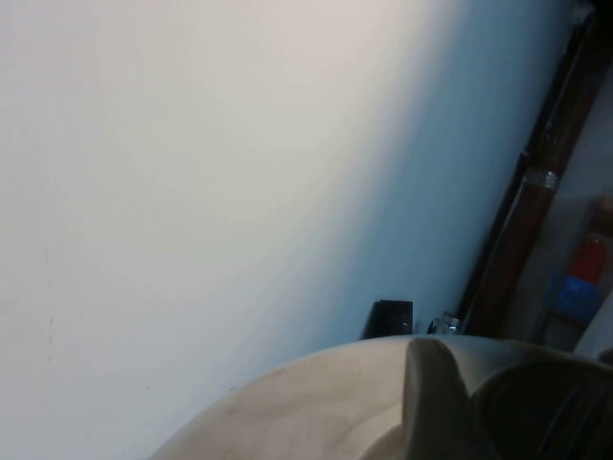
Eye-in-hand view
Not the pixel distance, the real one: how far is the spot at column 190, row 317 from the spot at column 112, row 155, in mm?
236mm
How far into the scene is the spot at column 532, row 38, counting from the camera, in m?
1.141m
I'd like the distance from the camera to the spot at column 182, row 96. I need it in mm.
508mm
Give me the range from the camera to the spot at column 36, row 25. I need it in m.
0.386m
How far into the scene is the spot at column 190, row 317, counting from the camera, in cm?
65.3cm
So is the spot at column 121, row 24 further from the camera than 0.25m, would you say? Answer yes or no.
yes
